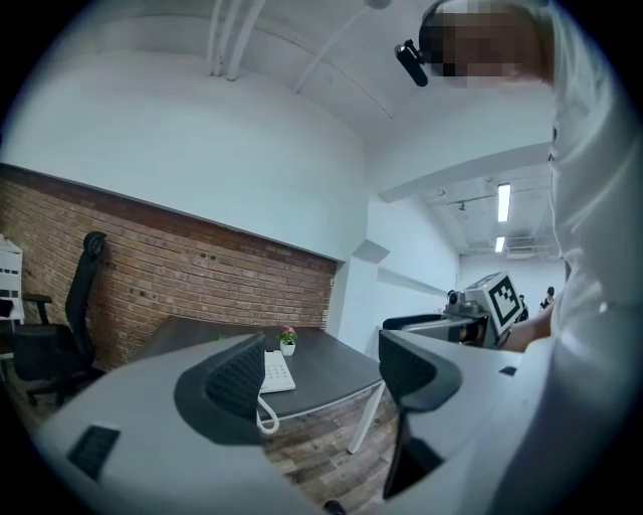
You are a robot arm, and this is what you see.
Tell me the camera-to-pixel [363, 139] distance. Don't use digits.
Six feet
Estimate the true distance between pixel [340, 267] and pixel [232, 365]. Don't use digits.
Five feet
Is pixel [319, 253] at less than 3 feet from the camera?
No
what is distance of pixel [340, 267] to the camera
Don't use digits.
Five feet
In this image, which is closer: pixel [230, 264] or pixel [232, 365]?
Pixel [232, 365]
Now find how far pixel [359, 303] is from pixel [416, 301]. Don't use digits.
Six feet
